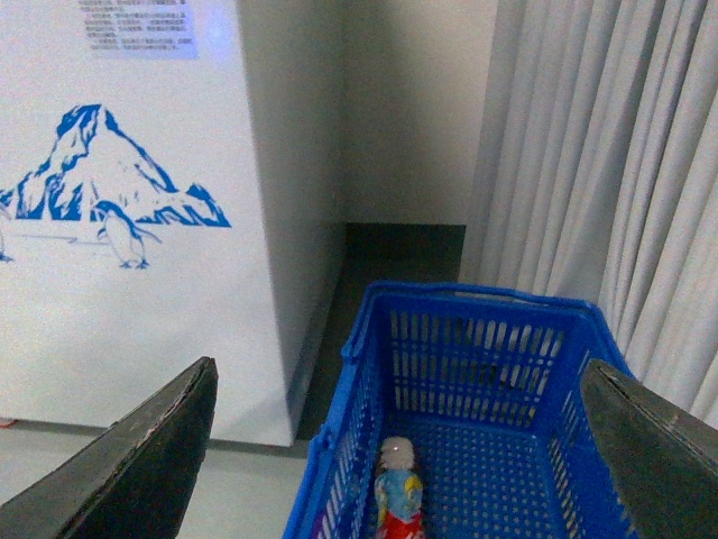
- further back: the pale curtain at (606, 167) or the drink at (396, 493): The drink
- pixel (90, 56) z-depth: 0.367 meters
- sensor-to-pixel (218, 227) distance: 0.447 meters
- pixel (229, 117) distance from viewpoint: 0.390 meters
